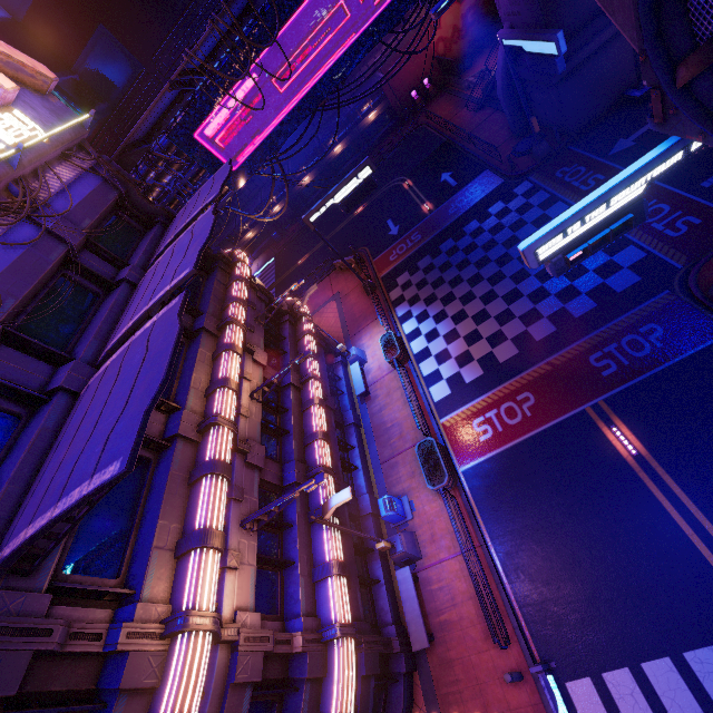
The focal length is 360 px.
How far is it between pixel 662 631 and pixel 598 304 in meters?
11.3

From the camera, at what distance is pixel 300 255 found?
39.4 metres

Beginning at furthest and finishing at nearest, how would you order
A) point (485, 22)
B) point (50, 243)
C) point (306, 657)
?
point (485, 22), point (50, 243), point (306, 657)

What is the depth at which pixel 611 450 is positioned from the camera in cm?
1229

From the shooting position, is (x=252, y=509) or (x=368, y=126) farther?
(x=368, y=126)

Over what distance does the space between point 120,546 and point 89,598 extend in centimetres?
120

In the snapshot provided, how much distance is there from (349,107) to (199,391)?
3552cm

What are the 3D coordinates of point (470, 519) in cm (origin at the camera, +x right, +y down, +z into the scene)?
(443, 633, 1382)

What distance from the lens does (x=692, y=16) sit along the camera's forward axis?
5.51m

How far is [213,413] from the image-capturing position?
35.0ft

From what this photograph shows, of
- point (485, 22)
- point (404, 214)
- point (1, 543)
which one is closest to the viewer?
point (1, 543)

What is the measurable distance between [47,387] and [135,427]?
5739 millimetres

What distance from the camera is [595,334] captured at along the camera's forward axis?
48.1 ft

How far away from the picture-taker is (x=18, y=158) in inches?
376

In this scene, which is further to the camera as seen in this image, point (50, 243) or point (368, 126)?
point (368, 126)

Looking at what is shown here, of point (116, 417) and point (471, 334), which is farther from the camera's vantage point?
point (471, 334)

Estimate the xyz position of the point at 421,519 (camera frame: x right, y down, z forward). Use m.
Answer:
(2.75, 6.89, 15.05)

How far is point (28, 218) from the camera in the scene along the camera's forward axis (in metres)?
10.4

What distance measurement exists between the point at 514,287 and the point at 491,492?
10407mm

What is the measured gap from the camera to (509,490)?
13.7m

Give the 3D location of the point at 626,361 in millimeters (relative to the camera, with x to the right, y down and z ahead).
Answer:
(10171, 189, 13422)

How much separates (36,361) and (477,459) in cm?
1504

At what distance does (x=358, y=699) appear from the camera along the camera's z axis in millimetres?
10320
